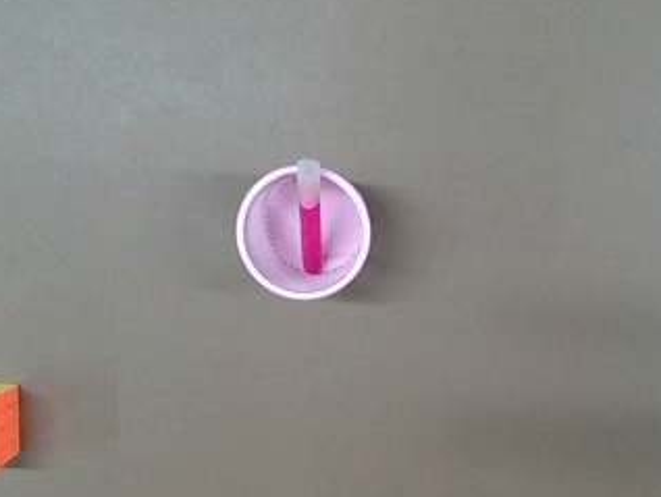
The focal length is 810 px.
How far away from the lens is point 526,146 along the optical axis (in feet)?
2.060

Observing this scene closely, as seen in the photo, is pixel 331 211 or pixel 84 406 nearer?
pixel 331 211

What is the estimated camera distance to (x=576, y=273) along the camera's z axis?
0.632 m

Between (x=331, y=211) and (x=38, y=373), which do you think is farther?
(x=38, y=373)

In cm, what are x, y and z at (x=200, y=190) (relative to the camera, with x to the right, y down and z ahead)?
(-10.1, -4.4, 65.1)

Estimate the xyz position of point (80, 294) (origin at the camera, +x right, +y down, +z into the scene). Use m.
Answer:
(-0.201, 0.038, 0.664)

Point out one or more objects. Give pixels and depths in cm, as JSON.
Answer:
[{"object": "pink cup", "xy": [267, 256], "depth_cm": 60.0}]

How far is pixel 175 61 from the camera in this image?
0.644 metres

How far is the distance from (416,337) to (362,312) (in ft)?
0.158

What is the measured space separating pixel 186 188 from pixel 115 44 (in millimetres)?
120

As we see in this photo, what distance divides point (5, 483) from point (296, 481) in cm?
24.6

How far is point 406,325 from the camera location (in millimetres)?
646

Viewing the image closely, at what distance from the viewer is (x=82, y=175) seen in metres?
0.657

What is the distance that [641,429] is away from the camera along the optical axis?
25.07 inches

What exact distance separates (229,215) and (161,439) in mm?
195

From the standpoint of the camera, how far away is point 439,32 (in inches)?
24.67

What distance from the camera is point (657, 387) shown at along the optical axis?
63.3 centimetres
